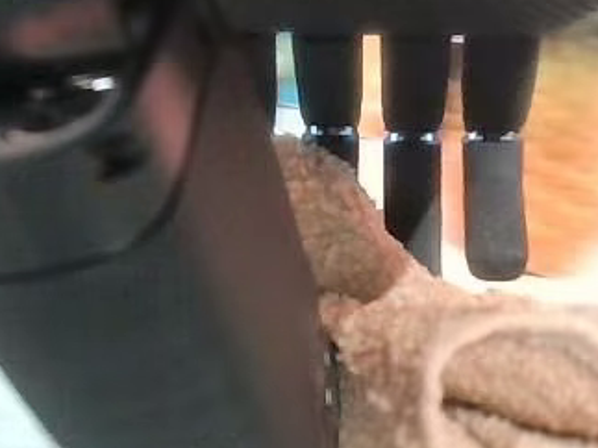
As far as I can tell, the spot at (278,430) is 9cm from the camera.
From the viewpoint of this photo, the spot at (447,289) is 10cm away.
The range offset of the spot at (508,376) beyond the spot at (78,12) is 4cm.
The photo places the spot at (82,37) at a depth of 6cm.
